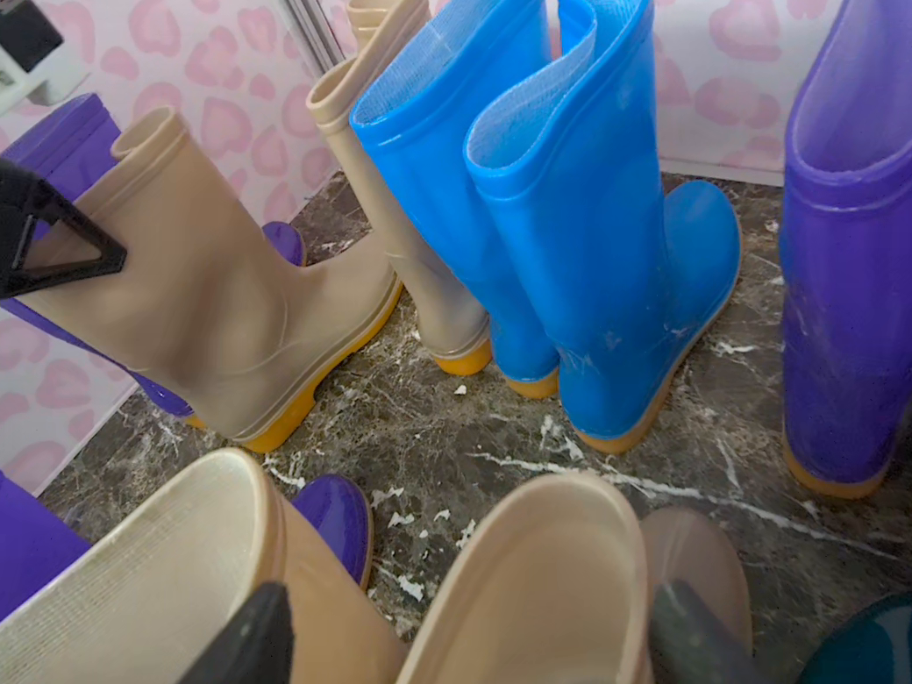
does the tool need to go right to center on the beige boot at 195,287
no
Would the hand remain short of the beige boot at 195,287 following a 0.6 metres forward move along its axis?
no
